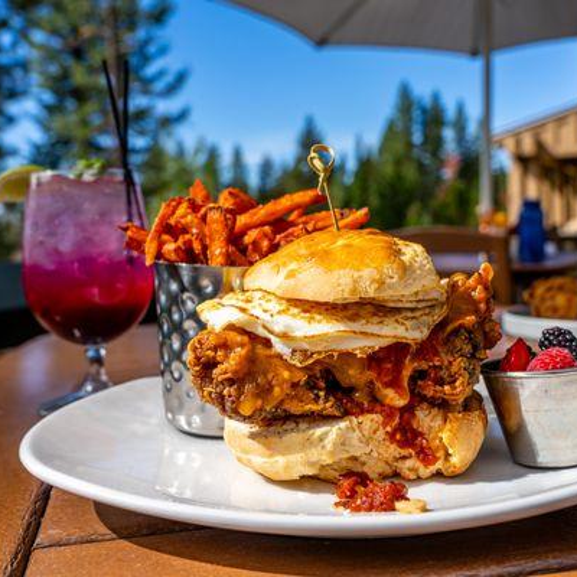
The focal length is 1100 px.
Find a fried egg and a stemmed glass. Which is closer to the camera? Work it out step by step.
Fried egg: at (319, 322), depth ≈ 48.4 cm
Stemmed glass: at (81, 266), depth ≈ 73.1 cm
Depths: 48.4 < 73.1
Answer: fried egg
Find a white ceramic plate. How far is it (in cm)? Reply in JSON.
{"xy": [240, 499], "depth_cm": 48.3}
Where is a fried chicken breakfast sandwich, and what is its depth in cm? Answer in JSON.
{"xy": [349, 359], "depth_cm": 50.3}
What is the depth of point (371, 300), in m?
0.491
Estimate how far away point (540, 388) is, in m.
0.505
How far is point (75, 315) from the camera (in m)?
0.736
